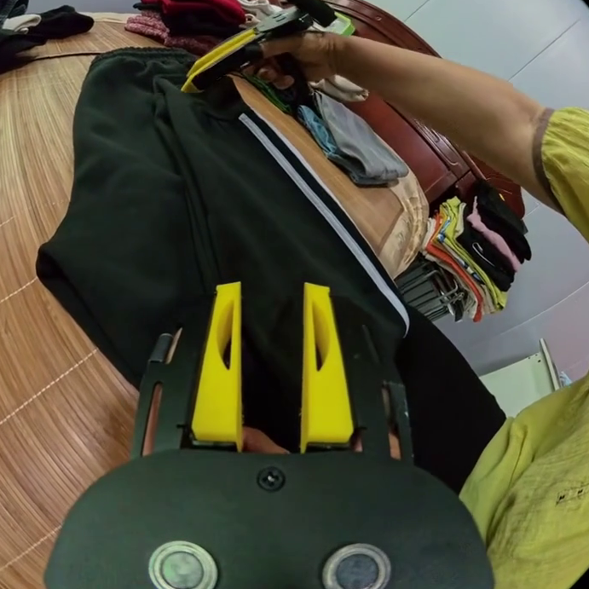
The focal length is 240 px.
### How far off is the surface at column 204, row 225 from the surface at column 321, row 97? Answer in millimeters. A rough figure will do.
738mm

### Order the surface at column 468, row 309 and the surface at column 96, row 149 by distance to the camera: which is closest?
the surface at column 96, row 149

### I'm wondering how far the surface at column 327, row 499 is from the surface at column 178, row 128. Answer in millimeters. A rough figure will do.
314mm

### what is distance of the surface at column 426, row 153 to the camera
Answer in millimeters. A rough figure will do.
948mm

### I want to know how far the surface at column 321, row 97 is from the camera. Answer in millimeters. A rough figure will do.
629mm

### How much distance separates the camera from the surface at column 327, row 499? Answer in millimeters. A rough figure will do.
43mm

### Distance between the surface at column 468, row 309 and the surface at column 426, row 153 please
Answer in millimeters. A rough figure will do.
750mm

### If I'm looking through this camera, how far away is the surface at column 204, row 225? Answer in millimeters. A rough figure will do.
200mm

